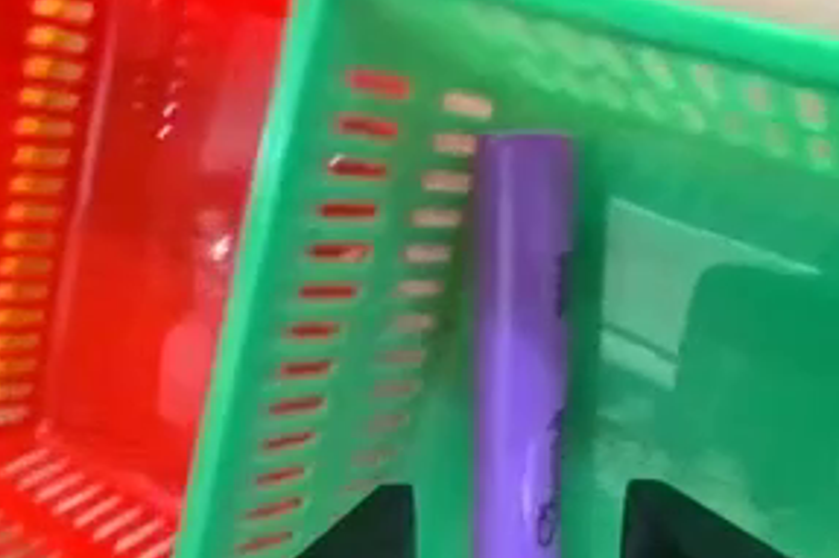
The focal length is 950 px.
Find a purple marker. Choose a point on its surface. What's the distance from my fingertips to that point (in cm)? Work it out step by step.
Where the fingertips would meet: pixel (528, 516), depth ≈ 10.9 cm
Purple marker: pixel (521, 185), depth ≈ 16.5 cm
Ahead = object depth - fingertip depth = 16.5 - 10.9 = 5.6 cm
Right of the fingertips ≈ 0.4 cm
Down from the fingertips ≈ -4.8 cm
Straight-line distance = √(ahead² + right² + down²) = √(5.6² + 0.4² + (-4.8)²) = 7.4 cm
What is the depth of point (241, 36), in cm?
21.0
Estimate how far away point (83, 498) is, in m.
0.239
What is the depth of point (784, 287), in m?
0.160
